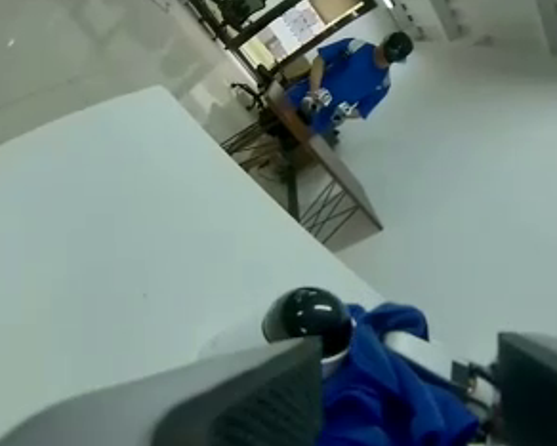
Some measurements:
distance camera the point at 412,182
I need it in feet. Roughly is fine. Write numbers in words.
five feet

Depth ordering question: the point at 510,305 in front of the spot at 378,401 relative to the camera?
no

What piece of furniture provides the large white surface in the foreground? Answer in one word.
Table

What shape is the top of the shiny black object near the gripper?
Rounded, like a dome

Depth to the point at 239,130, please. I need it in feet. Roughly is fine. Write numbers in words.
ten feet

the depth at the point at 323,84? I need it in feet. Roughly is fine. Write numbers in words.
six feet

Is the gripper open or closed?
The gripper is open, with a gap between its fingers.

